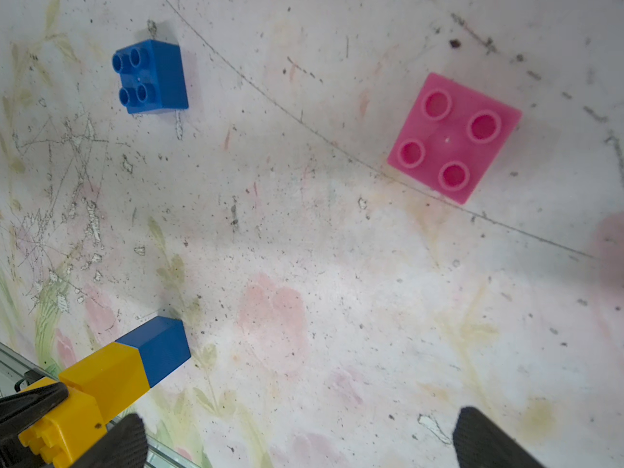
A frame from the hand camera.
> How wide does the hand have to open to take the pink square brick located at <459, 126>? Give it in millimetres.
31 millimetres
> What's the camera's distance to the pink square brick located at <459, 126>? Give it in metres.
0.109 metres
